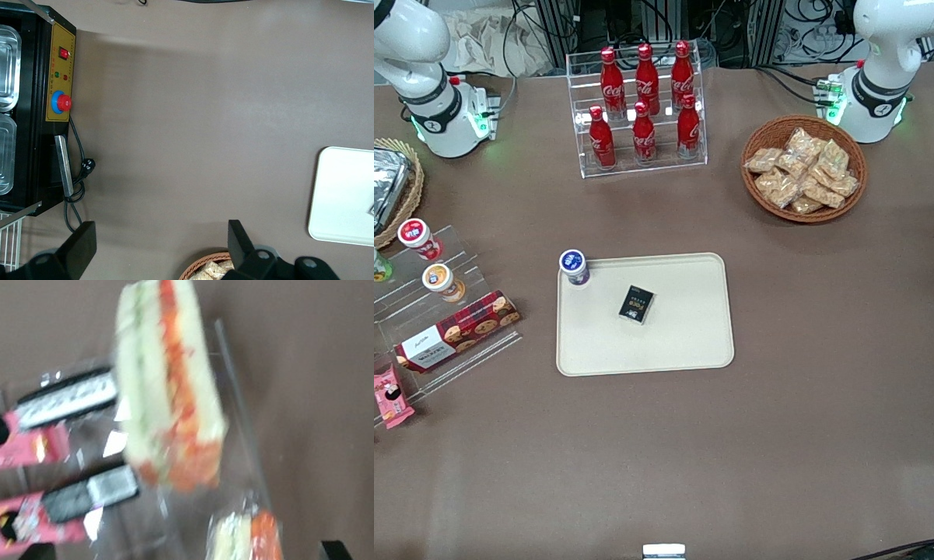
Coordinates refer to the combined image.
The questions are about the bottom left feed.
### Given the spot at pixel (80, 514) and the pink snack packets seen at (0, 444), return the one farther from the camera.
The pink snack packets seen at (0, 444).

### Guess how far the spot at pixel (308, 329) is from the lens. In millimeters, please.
452 millimeters.

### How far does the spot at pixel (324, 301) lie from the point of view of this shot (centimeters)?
44.7 centimeters.

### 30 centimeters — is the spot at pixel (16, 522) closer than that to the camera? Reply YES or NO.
NO.

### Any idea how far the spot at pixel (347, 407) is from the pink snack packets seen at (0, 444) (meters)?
0.339 meters.

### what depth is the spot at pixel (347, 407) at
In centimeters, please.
45.7 centimeters.

